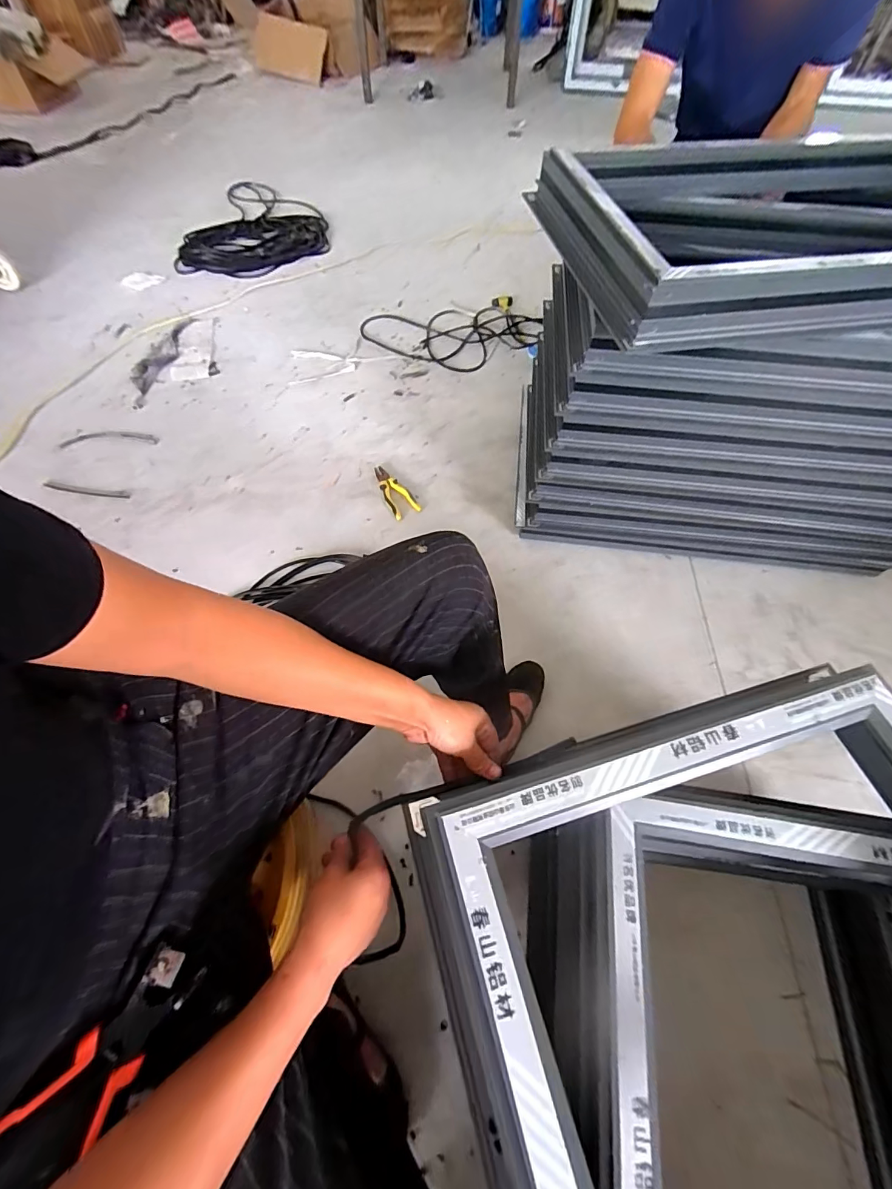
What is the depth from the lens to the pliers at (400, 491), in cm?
125.1
